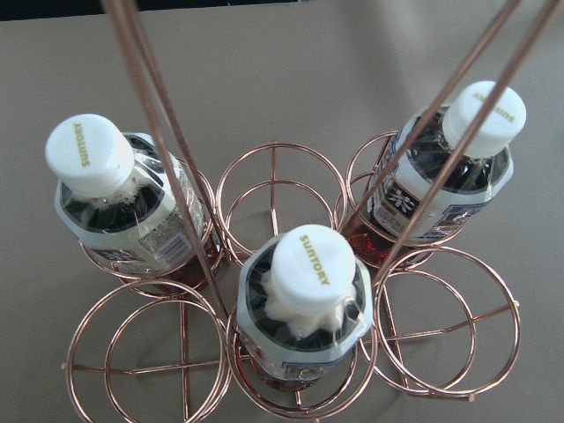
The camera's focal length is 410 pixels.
depth of the spot at pixel (486, 75): 18.7 inches
line length the spot at pixel (29, 319) to the spot at pixel (35, 161): 6.1 inches
more remote of the spot at pixel (346, 77) and the spot at pixel (449, 127): the spot at pixel (346, 77)
